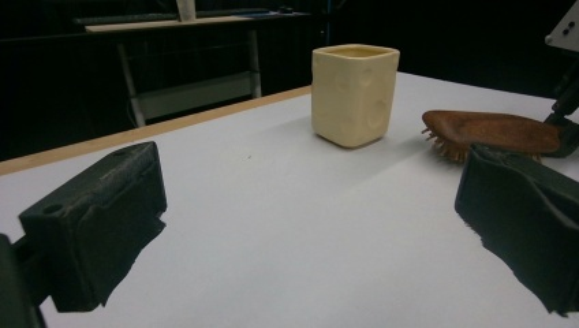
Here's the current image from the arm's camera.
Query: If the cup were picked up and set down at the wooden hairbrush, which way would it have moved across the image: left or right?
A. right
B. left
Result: A. right
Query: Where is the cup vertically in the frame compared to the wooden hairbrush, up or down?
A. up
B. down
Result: A. up
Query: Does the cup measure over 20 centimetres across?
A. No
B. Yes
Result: A. No
